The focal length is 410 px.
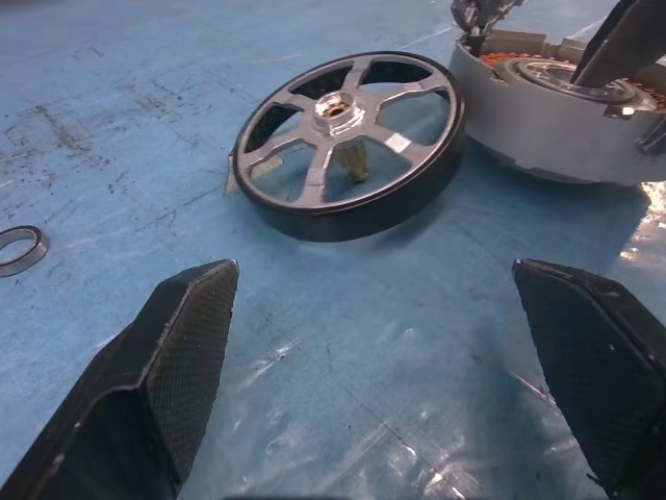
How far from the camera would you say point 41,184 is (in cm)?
16.6

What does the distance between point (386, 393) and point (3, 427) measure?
0.095m

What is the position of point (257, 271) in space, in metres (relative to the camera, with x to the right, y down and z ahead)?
(-0.025, 0.007, 0.132)

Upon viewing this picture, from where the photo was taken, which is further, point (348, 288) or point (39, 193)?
point (39, 193)

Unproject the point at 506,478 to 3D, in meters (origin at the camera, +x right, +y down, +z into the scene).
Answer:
(0.038, 0.051, 0.091)

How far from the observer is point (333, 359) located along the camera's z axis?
11.1 centimetres

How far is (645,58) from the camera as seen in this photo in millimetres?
136

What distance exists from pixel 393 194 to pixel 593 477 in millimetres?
83

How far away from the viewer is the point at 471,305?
122 mm

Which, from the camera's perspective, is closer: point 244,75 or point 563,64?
point 563,64

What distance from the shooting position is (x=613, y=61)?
0.446 feet

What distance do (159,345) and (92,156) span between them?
0.150m

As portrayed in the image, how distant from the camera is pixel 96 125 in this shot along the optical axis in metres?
0.195

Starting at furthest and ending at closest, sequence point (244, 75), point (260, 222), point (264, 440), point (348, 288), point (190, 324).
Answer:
point (244, 75) > point (260, 222) > point (348, 288) > point (264, 440) > point (190, 324)

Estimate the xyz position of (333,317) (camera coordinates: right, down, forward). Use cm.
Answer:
(0.0, 1.9, 12.0)

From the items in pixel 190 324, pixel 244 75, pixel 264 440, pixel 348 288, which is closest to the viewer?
pixel 190 324

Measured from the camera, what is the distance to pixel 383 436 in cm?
9.8

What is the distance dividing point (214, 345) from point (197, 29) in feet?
0.859

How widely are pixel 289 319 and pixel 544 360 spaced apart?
6.7cm

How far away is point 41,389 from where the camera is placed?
0.349 ft

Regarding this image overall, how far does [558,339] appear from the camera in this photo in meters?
0.084

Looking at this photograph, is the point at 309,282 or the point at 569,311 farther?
the point at 309,282
